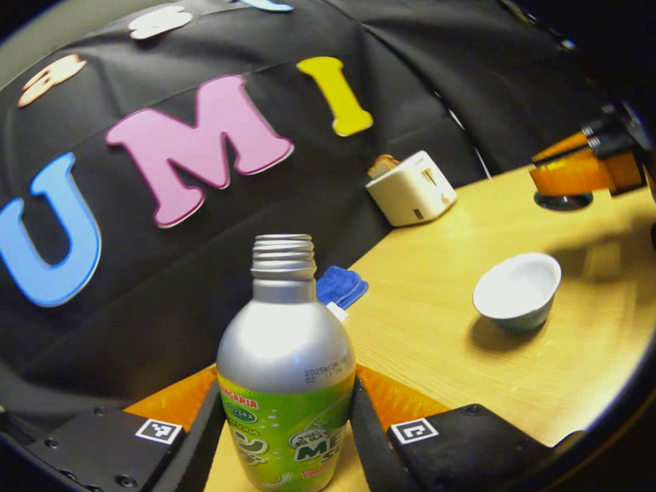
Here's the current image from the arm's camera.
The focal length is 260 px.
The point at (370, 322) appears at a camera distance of 15 in.
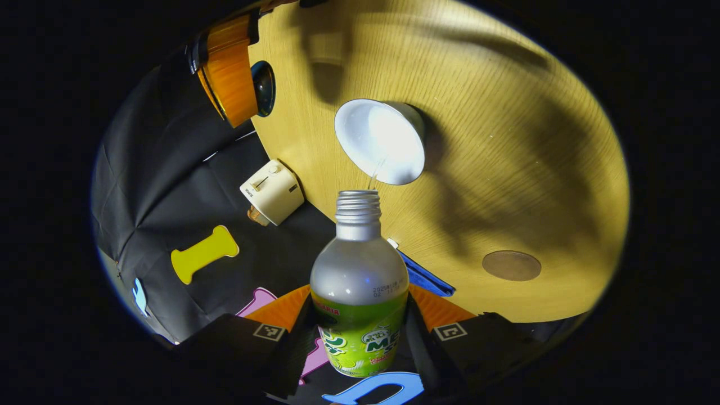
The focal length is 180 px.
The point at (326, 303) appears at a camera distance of 3 in.
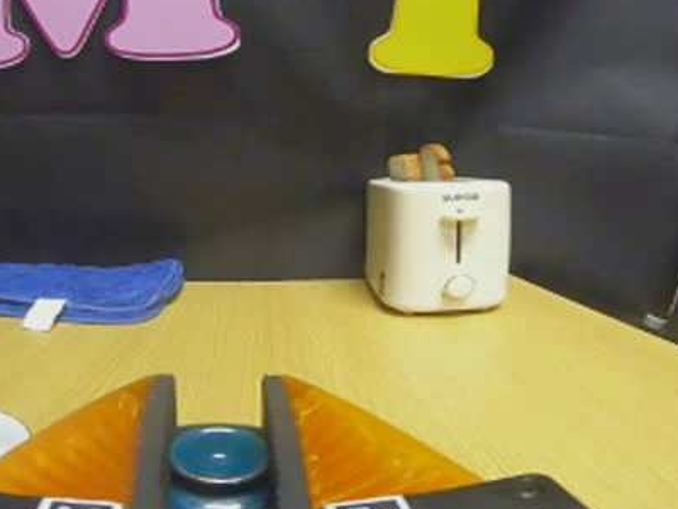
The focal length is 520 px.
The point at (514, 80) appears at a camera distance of 24 in.
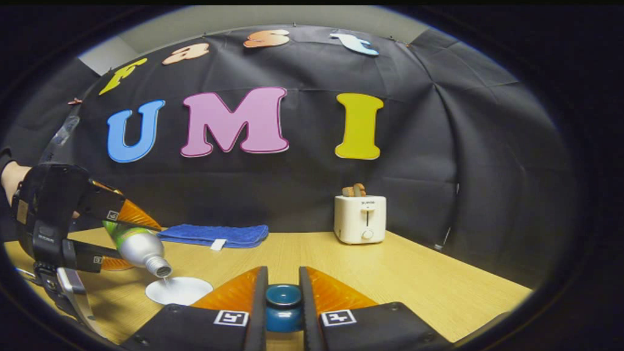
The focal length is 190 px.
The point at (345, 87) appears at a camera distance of 23 in.
